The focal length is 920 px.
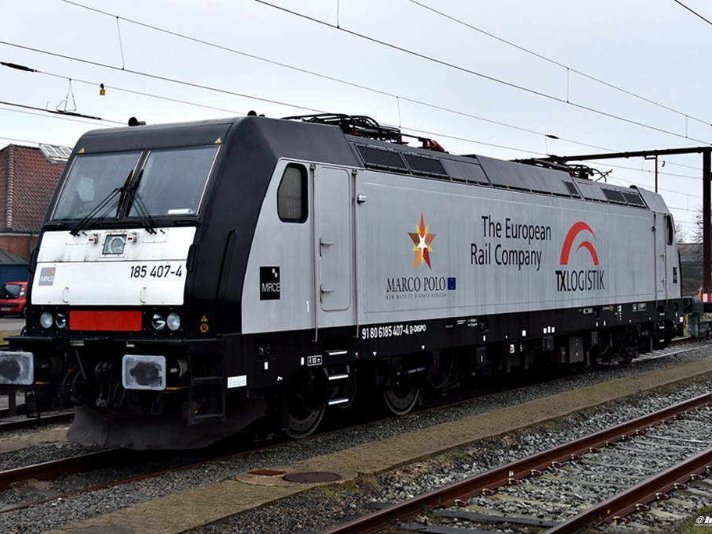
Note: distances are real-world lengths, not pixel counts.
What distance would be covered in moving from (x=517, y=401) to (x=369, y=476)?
20.8ft

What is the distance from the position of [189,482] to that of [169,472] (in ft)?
1.42

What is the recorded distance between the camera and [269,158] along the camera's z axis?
9.76 m

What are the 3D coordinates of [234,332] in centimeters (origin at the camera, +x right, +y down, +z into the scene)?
(-121, 65, 920)

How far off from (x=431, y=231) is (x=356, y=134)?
66.5 inches

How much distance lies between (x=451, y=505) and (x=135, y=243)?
410 cm

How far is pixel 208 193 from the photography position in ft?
30.3

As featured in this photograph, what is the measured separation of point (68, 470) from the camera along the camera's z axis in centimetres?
929

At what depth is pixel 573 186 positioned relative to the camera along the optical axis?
16870 millimetres

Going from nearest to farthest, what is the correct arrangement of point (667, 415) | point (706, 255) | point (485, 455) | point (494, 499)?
1. point (494, 499)
2. point (485, 455)
3. point (667, 415)
4. point (706, 255)

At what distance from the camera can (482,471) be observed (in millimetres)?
9605

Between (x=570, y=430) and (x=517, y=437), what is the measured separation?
4.13 feet

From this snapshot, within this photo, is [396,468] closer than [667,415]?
Yes

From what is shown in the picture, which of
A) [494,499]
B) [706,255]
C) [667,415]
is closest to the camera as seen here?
[494,499]

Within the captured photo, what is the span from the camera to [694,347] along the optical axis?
2387 cm

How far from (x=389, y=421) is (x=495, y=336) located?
2600 millimetres

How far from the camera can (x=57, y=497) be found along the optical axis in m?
8.17

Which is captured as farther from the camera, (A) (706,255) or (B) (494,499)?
(A) (706,255)

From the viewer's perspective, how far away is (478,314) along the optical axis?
13.6 m

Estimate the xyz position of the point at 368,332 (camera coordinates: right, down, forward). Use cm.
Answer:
(15, 79, 1119)

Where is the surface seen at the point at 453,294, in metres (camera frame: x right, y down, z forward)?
(1.37, 0.39, 12.93)

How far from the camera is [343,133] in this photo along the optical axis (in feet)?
36.9

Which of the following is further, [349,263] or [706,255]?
[706,255]
